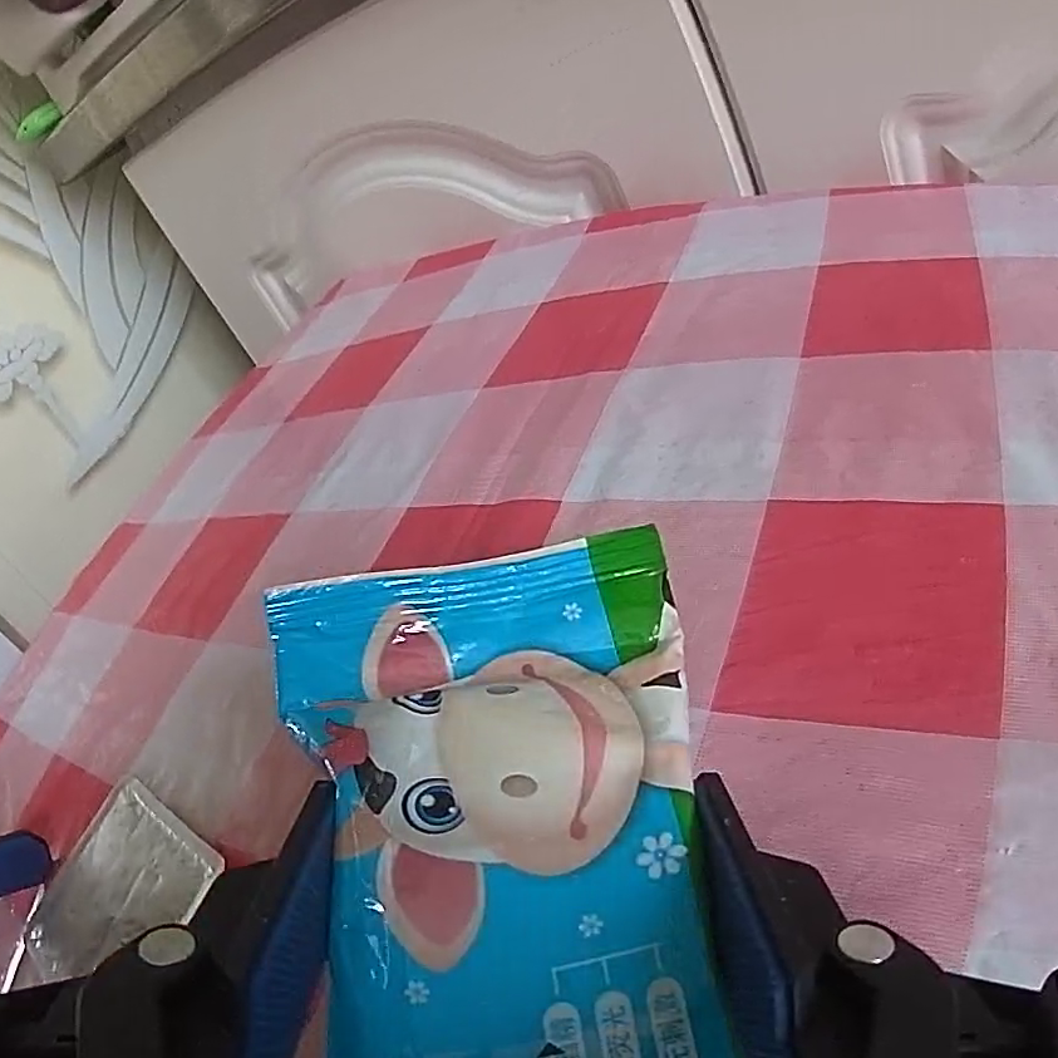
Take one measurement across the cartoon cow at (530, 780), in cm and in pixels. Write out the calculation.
Physical size ≈ 5.0 cm
Edge pixels: (360, 791), (689, 770)
Apparent size = sqrt((689 - 360)^2 + (791 - 770)^2) = 330 px
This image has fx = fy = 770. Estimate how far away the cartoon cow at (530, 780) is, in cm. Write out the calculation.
Depth = focal length * physical size / apparent size = 770 * 5.0 / 330 = 11.7 cm
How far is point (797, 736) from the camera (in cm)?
12.9
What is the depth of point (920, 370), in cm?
17.2
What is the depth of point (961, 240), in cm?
20.1
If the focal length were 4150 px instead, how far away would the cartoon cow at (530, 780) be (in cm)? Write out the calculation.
Depth = focal length * physical size / apparent size = 4150 * 5.0 / 330 = 62.9 cm
